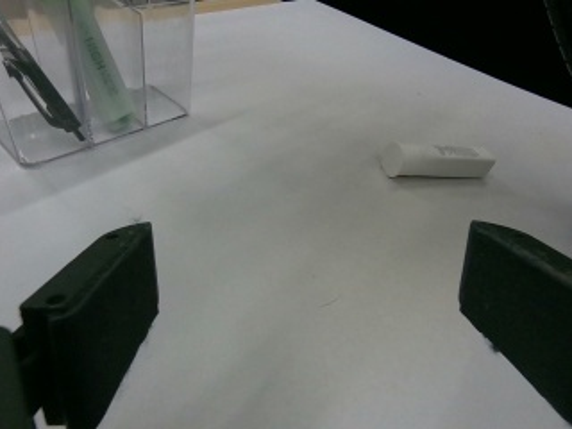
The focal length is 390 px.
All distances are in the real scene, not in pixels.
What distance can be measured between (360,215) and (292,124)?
0.113 meters

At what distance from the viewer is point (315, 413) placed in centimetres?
16.1

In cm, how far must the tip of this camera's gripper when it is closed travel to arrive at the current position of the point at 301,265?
10.7

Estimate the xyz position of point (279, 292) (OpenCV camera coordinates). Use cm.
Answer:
(-0.3, 4.1, 20.2)

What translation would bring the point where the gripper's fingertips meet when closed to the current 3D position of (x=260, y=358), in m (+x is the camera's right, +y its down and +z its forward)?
(-0.019, 0.057, 0.060)

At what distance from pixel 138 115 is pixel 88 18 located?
2.88 inches

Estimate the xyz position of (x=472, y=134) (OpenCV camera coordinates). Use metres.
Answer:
(0.183, -0.078, 0.383)

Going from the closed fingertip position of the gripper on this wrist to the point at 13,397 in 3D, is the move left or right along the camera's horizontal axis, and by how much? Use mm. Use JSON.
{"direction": "left", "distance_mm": 42}

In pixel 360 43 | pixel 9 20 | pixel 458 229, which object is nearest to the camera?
pixel 9 20

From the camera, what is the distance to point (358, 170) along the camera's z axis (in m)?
0.298

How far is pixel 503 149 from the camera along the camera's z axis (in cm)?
37.2

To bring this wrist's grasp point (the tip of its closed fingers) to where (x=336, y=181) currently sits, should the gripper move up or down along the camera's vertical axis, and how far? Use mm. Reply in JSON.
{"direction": "up", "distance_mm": 32}

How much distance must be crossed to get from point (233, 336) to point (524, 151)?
0.345 m

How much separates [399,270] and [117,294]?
0.606 ft

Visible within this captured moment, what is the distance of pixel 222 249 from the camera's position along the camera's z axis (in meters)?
0.216

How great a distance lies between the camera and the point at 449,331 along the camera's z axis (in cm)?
20.5

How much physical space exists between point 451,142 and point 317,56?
0.191 meters

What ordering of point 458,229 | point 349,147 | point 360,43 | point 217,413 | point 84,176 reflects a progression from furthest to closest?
point 360,43, point 349,147, point 458,229, point 84,176, point 217,413

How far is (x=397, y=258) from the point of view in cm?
23.8

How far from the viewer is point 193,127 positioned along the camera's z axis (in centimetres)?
29.9

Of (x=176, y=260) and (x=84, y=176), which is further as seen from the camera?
(x=84, y=176)

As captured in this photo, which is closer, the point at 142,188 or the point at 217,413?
the point at 217,413

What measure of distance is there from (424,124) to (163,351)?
31.8cm

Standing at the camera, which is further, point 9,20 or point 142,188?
point 142,188

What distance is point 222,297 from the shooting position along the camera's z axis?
0.193m

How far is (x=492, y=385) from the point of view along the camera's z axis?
0.187 metres

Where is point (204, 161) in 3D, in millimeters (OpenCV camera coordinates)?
(-57, -37, 271)
